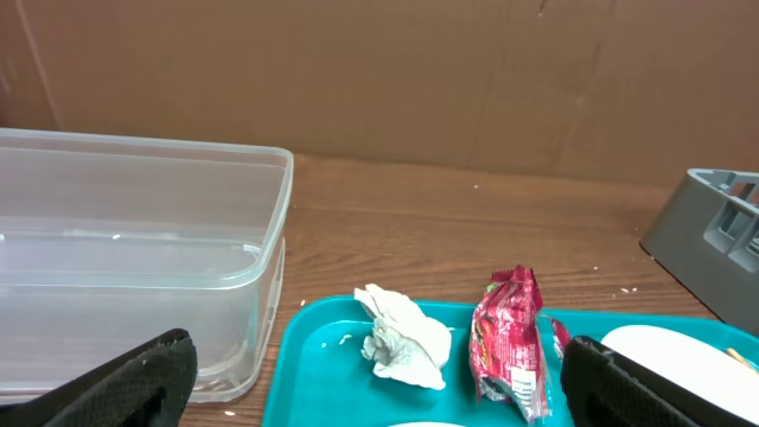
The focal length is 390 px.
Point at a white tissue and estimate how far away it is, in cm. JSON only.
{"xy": [407, 345], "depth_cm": 25.9}
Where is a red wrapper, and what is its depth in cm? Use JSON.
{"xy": [506, 359], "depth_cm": 28.3}
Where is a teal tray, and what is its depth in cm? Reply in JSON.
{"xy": [327, 392], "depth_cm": 26.1}
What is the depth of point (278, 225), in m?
0.249
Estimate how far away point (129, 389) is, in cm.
7.1
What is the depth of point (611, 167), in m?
0.645
